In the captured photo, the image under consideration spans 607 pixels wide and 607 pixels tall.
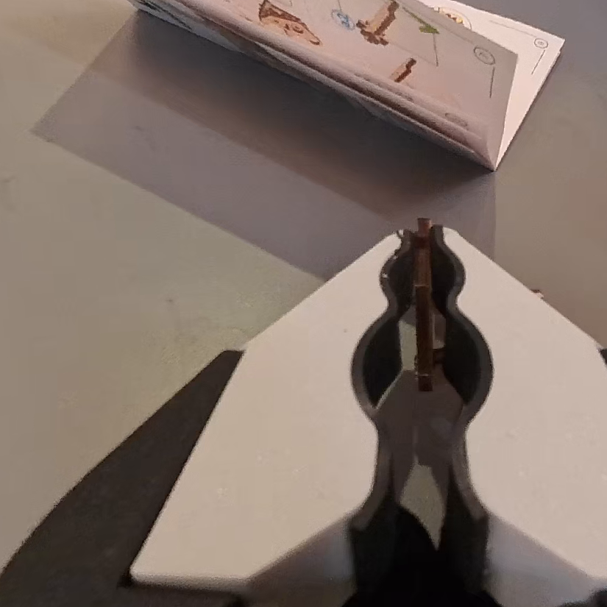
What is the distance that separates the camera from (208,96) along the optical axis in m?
0.240

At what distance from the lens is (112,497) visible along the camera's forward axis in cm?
7.9

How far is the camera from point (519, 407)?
0.081 metres

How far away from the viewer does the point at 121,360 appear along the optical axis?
185 millimetres

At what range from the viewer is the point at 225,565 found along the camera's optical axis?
0.068 metres

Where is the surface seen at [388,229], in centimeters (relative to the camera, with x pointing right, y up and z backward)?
(3.2, 2.6, -20.8)

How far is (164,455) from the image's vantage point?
0.084 m

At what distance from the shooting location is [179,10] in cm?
20.8

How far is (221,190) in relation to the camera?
0.712ft

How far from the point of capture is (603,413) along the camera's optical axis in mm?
77
